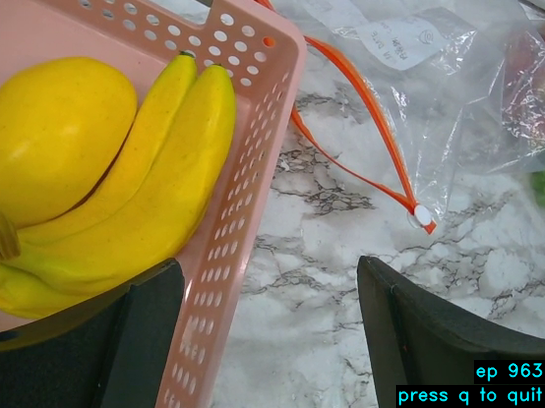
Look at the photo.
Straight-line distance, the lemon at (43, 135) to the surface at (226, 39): 0.130 m.
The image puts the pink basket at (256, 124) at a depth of 0.281 m.
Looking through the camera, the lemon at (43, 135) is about 0.203 m away.
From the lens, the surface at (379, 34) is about 0.397 m away.
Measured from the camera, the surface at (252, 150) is 0.260 m away.
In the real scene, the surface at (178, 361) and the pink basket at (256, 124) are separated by 0.166 m, point to point.
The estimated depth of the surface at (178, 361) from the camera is 0.231 m.
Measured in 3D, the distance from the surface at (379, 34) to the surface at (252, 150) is 0.231 m.
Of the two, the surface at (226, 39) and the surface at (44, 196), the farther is the surface at (226, 39).
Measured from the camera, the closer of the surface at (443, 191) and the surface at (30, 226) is the surface at (30, 226).
